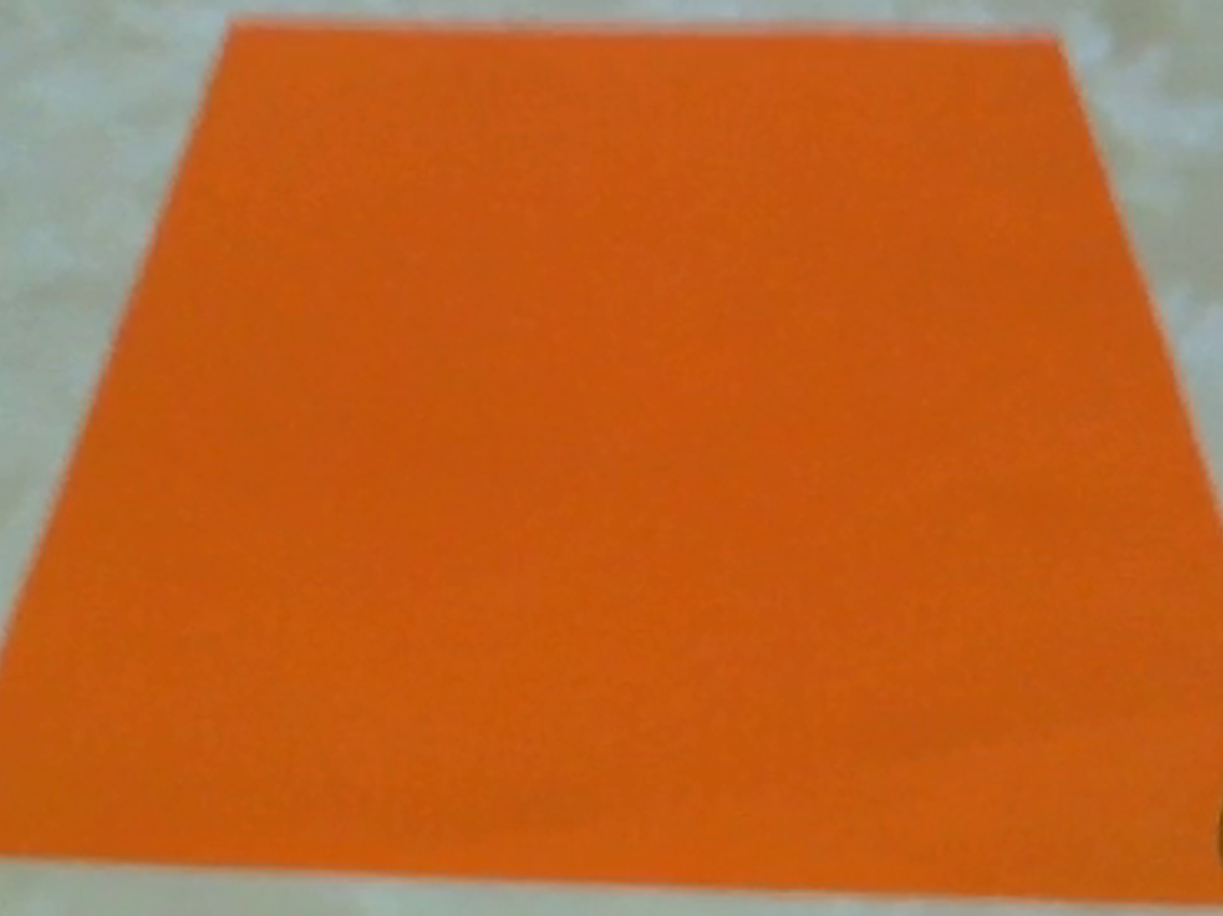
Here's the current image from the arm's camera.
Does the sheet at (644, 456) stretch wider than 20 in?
No.

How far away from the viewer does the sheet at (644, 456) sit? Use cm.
22.6

